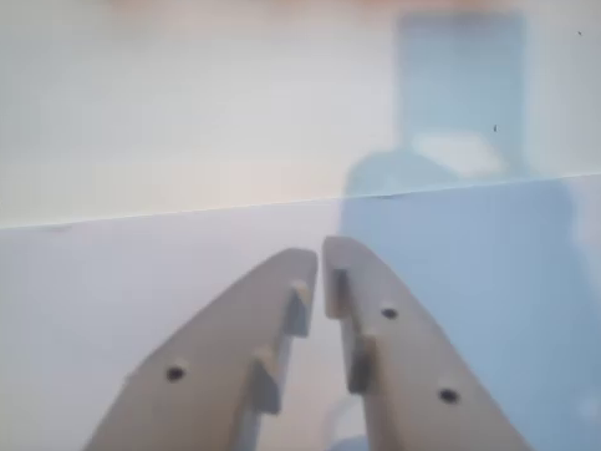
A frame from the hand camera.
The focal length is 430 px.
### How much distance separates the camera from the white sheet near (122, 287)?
roughly 0.156 m

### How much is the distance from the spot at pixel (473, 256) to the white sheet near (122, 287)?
roughly 0.127 m

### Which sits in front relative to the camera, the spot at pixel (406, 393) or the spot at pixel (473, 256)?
the spot at pixel (406, 393)

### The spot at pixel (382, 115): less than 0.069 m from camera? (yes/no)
no

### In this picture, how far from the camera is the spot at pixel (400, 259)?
roughly 0.158 m

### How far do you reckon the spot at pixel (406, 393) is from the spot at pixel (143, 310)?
roughly 0.118 m

